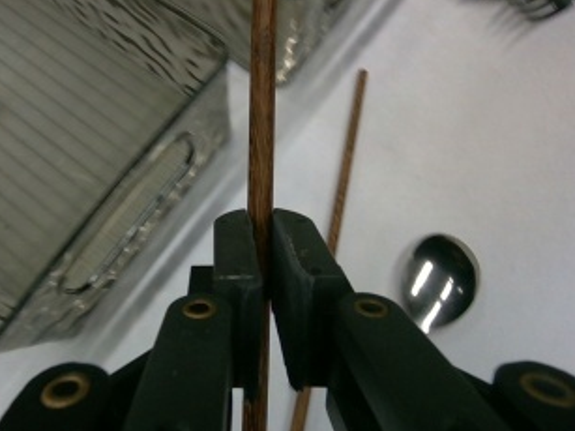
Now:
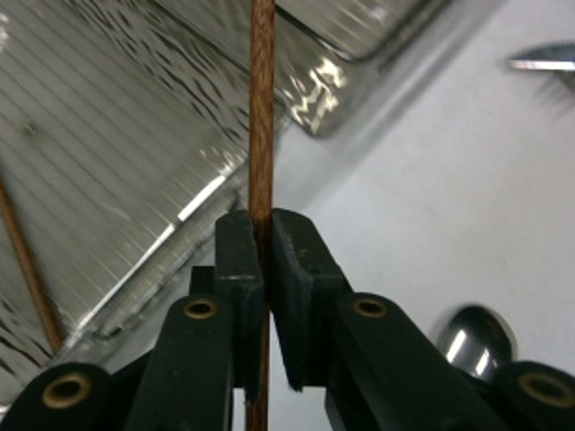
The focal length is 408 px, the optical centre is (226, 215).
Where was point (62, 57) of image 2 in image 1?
[16, 30]
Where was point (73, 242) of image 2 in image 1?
[43, 211]
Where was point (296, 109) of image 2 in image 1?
hidden
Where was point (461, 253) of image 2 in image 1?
[423, 187]
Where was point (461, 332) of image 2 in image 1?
[427, 263]
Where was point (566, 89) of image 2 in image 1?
[520, 14]
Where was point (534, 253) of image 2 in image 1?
[495, 180]
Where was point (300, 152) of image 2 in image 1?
hidden
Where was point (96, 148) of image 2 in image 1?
[57, 118]
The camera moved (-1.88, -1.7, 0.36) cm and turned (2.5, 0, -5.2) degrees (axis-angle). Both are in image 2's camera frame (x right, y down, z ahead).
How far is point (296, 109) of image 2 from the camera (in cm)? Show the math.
Match in image 1: hidden, so can't triangulate
Depth by eye ≈ 22.6 cm
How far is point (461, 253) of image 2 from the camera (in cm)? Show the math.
Match in image 1: (423, 187)
Lens distortion: small
Corrected for the turn = (423, 187) rotated by (-2.5, 0, 5.2) degrees = (424, 223)
Parallax in x = 424 - 461 = -37 px
Pixels from centre = 424 - 226 = 198 px
Depth = (focal length × move right - pixels from centre × move ahead) / parallax = (408 × (-1.88) - 198 × 0.36) / (-37) = (-767.04 - 71.28) / (-37) = -838.32 / (-37) = 22.7 cm
